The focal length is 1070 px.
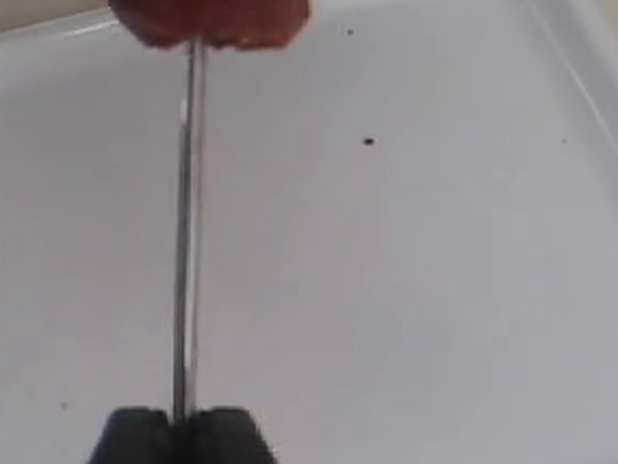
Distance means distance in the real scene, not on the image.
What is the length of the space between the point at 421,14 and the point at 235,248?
0.097 m

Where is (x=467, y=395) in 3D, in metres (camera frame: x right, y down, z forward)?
(0.035, 0.037, 0.249)

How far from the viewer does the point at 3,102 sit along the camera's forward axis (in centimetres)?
31.8

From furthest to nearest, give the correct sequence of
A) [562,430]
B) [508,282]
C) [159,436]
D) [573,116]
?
[573,116] > [508,282] > [562,430] > [159,436]

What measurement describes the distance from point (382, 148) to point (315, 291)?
0.048 meters

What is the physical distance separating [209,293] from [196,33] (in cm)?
16.9

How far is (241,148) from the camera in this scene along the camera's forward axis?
0.297 metres

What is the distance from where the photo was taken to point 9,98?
0.319m

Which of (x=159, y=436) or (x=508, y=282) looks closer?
(x=159, y=436)

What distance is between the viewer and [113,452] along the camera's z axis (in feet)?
0.335

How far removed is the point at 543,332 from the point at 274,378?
6.3 cm

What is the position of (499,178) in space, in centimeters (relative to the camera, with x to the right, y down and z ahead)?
(4.8, -1.4, 28.3)

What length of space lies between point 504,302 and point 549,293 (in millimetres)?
11

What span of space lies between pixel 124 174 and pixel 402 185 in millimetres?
77

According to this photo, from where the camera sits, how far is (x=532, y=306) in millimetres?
260

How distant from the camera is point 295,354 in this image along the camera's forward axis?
0.847 feet

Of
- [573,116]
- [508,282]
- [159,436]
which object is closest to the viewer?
[159,436]

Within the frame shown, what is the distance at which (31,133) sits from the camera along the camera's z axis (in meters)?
0.309

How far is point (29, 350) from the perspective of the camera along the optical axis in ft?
0.871

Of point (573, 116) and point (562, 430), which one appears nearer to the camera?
point (562, 430)

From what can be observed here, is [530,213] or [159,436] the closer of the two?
[159,436]

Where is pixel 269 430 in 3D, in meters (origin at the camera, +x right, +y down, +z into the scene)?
(-0.009, 0.045, 0.248)

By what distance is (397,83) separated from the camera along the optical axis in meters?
0.306
